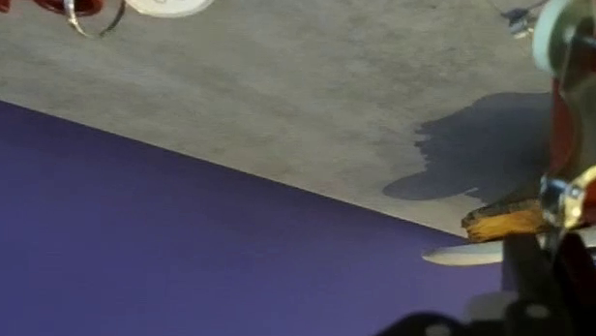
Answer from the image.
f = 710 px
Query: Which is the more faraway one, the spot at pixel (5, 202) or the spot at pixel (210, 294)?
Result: the spot at pixel (210, 294)
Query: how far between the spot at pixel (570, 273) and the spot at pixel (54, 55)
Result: around 24.4 centimetres
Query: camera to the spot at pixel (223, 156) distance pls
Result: around 43.5 centimetres
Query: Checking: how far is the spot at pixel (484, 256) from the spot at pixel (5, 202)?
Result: around 26.6 centimetres
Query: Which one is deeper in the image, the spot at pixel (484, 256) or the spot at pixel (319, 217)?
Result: the spot at pixel (319, 217)
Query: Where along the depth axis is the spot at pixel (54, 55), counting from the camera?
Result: around 31.2 centimetres
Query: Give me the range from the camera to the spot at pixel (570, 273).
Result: around 13.2 centimetres
